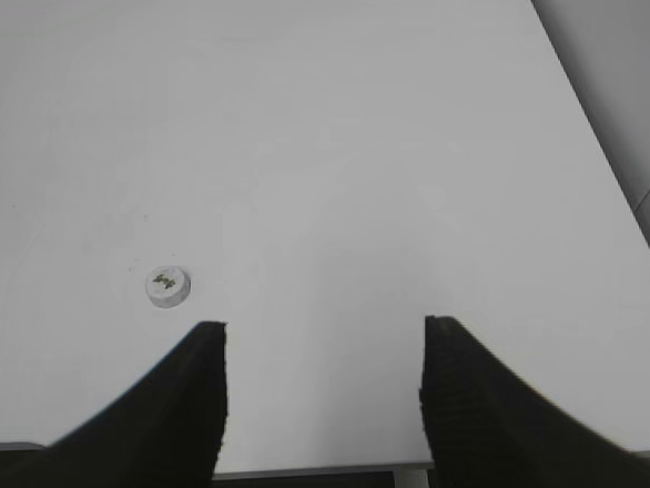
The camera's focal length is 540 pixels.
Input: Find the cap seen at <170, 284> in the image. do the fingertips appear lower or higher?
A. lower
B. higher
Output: A
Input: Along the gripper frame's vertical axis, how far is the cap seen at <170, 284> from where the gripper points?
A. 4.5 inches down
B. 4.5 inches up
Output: A
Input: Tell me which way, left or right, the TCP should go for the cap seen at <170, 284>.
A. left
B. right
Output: A
